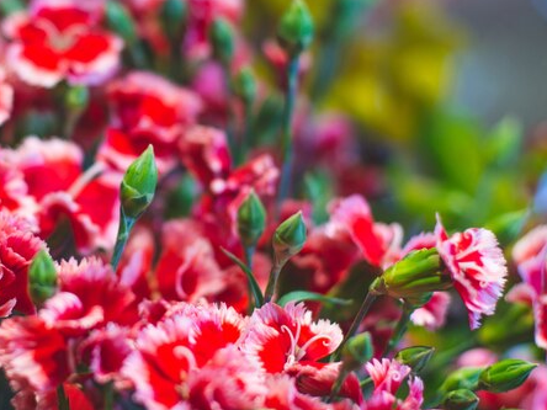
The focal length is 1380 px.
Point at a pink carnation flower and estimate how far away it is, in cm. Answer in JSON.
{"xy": [473, 269], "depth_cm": 42.1}
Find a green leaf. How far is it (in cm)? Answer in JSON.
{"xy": [312, 298], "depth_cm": 45.4}
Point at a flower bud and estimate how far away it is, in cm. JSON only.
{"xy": [139, 185], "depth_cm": 44.0}
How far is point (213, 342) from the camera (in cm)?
40.7
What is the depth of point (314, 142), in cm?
68.9
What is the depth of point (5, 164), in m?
0.470
